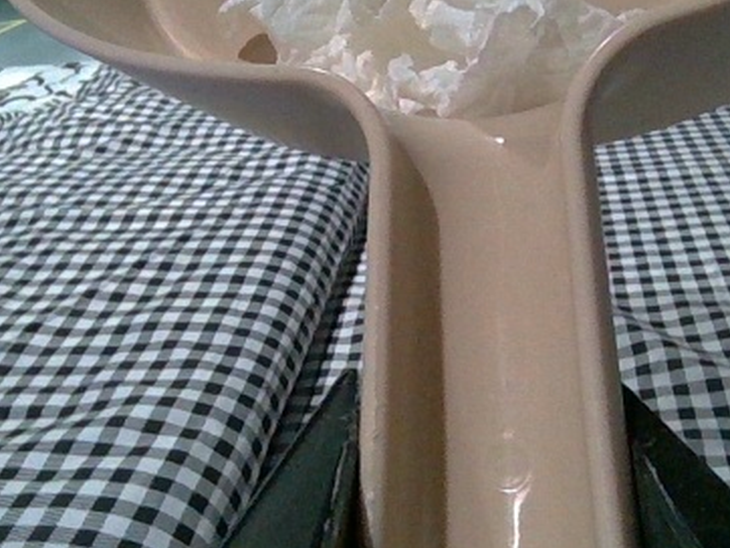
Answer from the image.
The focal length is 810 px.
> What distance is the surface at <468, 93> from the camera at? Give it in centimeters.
13.1 centimeters
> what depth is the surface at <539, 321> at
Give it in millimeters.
97 millimeters
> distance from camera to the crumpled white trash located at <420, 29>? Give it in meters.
0.147 meters
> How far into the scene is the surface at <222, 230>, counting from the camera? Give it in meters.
0.685 meters
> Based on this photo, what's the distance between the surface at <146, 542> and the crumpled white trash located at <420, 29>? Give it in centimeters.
33.9 centimeters
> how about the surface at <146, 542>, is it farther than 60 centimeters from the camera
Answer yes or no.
No
